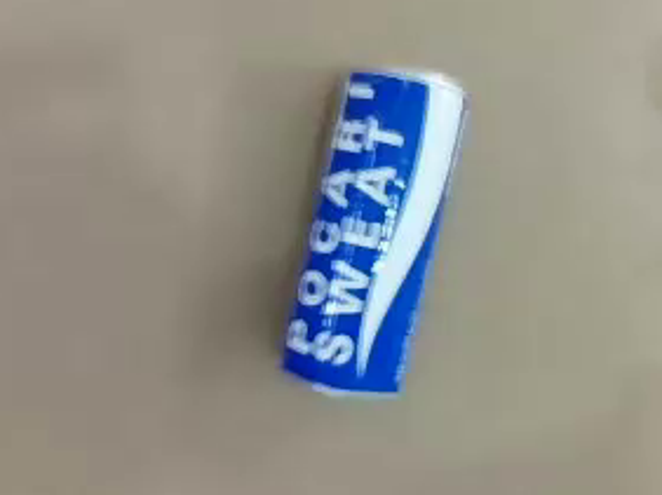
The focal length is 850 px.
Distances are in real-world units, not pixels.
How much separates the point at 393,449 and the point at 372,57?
189 mm

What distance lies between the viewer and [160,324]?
357 mm

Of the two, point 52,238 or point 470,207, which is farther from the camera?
point 470,207

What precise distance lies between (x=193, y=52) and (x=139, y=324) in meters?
0.12

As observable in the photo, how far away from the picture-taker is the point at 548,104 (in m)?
0.42

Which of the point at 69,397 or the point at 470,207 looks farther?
the point at 470,207

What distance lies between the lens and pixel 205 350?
366mm

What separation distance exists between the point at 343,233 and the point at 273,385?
0.290 feet

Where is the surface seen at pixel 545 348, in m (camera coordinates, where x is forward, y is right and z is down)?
(0.438, 0.115, 0.052)

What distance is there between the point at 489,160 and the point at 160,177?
160mm

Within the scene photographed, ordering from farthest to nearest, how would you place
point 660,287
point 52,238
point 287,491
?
1. point 660,287
2. point 287,491
3. point 52,238

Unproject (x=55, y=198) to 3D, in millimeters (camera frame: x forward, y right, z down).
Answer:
(332, -112, -22)

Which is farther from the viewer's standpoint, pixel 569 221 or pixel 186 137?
pixel 569 221

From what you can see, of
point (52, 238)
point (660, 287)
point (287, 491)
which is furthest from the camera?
point (660, 287)

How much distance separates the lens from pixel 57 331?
340mm

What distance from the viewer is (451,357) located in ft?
1.36

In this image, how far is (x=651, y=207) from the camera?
455 mm

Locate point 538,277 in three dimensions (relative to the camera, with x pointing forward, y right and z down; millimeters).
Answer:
(430, 108, 14)

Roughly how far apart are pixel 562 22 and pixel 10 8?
26.5 cm

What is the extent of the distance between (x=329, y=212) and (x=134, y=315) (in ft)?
0.31

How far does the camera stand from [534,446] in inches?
17.56

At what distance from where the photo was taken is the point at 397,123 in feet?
1.07

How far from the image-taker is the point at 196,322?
14.28 inches
